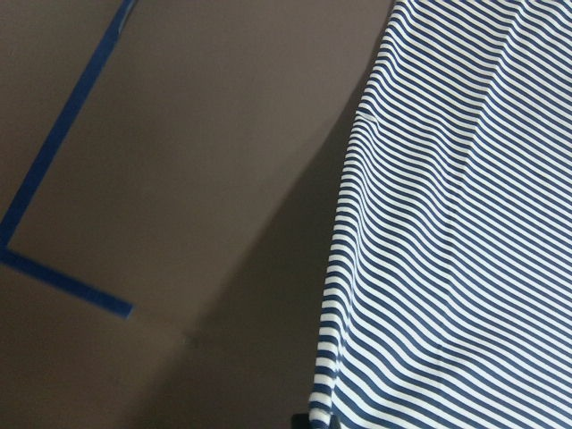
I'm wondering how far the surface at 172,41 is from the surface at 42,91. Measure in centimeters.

8.8 centimeters

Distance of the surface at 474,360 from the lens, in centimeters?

25.2 centimeters

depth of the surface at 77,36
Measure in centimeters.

26.6 centimeters

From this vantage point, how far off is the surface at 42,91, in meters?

0.261 meters

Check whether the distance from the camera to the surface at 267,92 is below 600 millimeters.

Yes

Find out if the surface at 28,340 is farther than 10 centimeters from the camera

Yes

